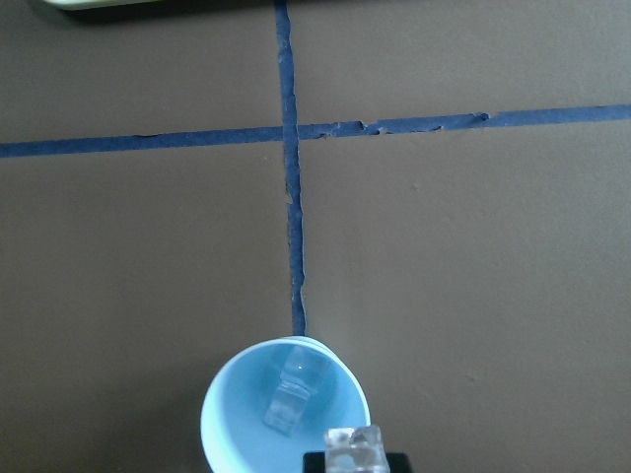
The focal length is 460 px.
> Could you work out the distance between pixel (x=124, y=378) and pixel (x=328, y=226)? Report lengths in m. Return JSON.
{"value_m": 0.165}
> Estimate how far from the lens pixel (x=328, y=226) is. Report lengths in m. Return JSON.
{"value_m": 0.297}
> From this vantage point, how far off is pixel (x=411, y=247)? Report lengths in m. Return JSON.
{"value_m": 0.295}
